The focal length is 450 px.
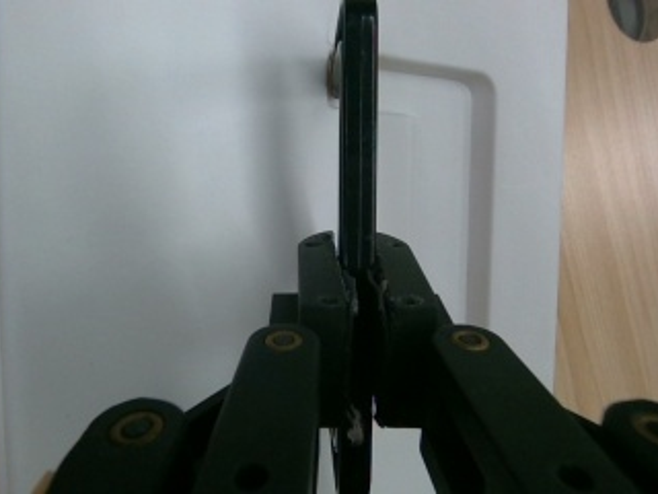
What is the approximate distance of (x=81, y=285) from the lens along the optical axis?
0.13 m

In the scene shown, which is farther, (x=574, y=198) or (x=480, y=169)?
(x=574, y=198)

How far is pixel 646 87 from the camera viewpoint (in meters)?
0.25

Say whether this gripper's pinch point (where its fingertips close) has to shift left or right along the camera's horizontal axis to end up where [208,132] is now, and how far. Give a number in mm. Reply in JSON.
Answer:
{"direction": "left", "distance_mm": 44}

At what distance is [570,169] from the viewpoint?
0.774 feet

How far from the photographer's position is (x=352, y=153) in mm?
85

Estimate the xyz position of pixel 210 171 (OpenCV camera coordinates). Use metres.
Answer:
(-0.039, -0.024, 0.144)

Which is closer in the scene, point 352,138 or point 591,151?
point 352,138

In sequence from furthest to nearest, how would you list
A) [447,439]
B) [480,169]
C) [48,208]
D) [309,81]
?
[480,169]
[309,81]
[48,208]
[447,439]

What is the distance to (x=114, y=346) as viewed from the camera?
0.456 feet

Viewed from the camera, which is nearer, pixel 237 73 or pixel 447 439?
pixel 447 439

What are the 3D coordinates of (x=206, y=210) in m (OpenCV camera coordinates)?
(-0.040, -0.012, 0.146)

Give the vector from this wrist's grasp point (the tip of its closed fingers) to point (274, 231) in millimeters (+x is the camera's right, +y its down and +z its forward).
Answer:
(-24, -14, 44)

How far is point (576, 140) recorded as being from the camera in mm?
237

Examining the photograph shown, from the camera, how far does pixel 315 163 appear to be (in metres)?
0.16

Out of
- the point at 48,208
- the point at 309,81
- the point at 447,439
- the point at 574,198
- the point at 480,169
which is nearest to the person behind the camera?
the point at 447,439

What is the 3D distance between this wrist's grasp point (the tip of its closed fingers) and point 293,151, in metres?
0.06

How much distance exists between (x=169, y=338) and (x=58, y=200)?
5.4 centimetres

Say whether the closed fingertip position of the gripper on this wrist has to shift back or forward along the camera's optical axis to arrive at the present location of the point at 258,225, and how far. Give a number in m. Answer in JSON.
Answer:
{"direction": "forward", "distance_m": 0.042}

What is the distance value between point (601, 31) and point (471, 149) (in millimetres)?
125

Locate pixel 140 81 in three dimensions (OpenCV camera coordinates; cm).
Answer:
(-5.7, -5.0, 13.2)

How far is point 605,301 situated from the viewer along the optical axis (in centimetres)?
24.8

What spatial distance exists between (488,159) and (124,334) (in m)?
0.15

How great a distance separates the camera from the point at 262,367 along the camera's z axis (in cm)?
6.5

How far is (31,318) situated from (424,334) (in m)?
0.12

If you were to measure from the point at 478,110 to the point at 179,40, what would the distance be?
118 millimetres

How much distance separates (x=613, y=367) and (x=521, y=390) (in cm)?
23.5
